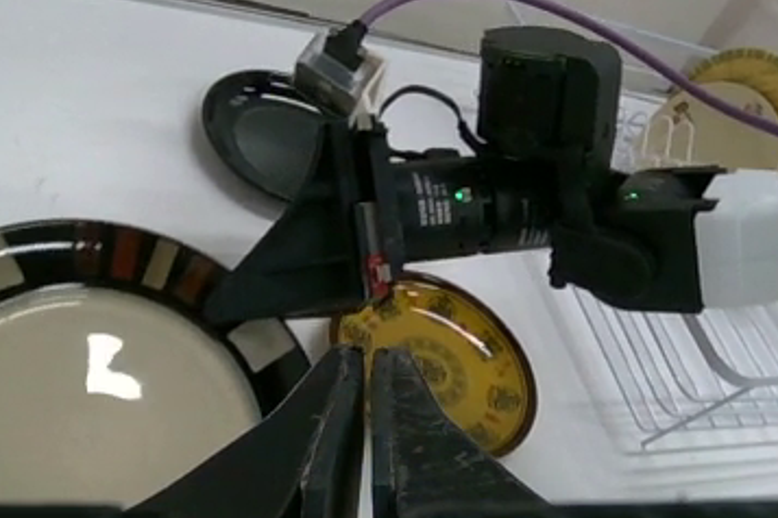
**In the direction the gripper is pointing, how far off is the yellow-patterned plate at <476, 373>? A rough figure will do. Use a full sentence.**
Along the gripper's pointing direction, the yellow-patterned plate at <476, 373> lies ahead of the fingertips by 23 centimeters.

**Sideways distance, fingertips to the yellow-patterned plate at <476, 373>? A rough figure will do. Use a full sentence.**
The horizontal offset in the image from the tool tip to the yellow-patterned plate at <476, 373> is 6 centimeters to the right.

